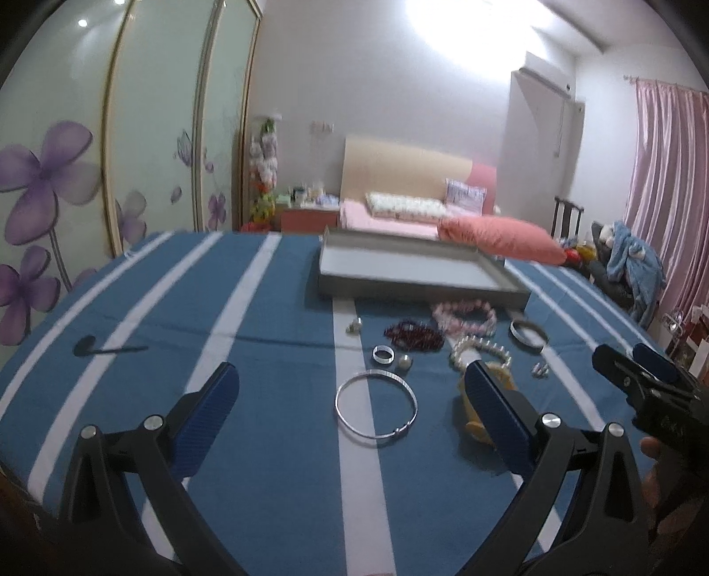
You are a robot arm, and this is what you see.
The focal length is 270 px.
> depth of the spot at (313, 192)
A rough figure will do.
Around 7 feet.
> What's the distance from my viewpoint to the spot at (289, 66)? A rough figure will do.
Approximately 6 feet.
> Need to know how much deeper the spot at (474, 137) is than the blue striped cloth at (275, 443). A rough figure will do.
6 feet farther.
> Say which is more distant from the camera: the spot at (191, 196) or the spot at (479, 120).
I think the spot at (479, 120).
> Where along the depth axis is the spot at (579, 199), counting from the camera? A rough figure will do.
Roughly 7 feet.
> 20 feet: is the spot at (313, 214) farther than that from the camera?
No.
